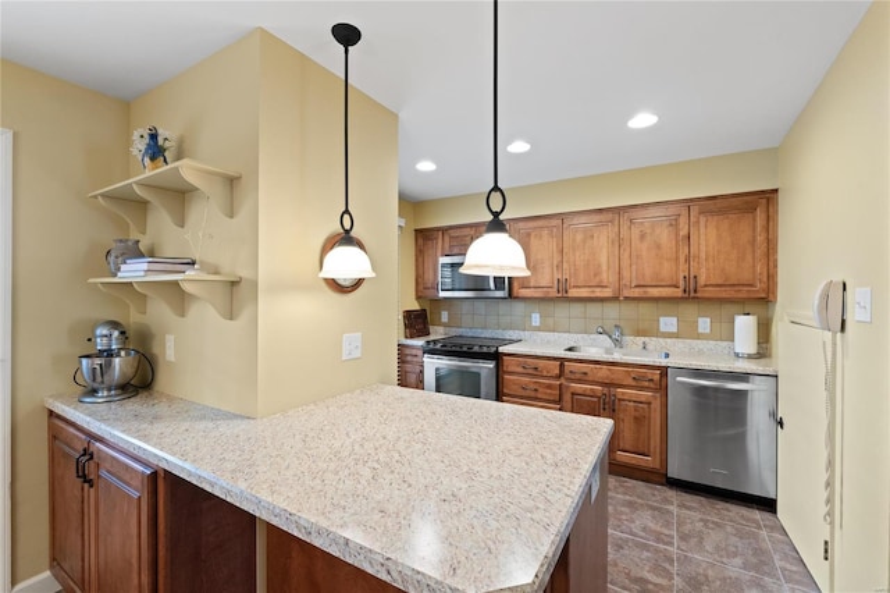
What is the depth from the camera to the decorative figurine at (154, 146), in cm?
164.6
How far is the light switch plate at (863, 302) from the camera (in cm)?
141.5
